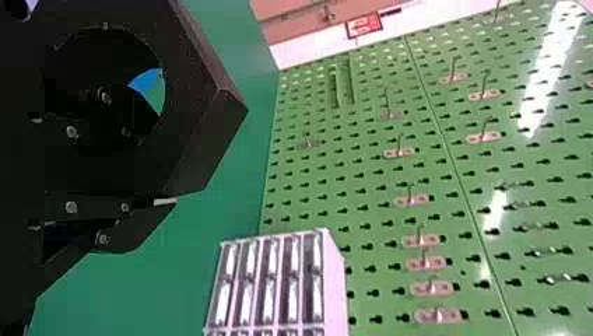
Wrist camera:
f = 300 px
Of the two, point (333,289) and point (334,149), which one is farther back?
point (334,149)

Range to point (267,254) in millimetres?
562

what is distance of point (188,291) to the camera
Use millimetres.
496

